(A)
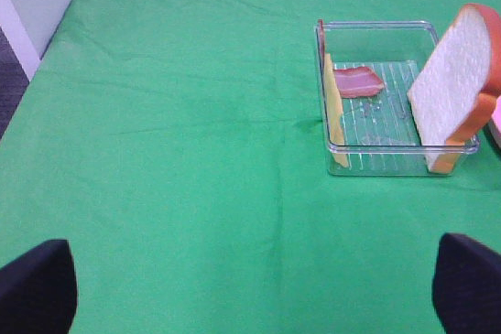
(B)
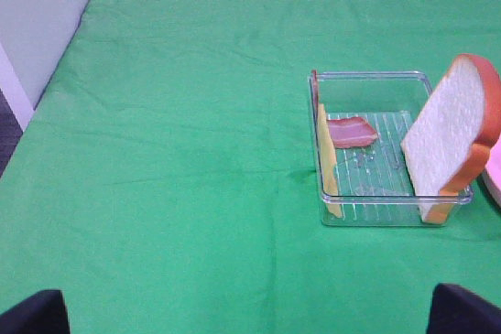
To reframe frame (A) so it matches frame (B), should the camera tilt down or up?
up
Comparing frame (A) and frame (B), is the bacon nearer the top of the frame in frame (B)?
no
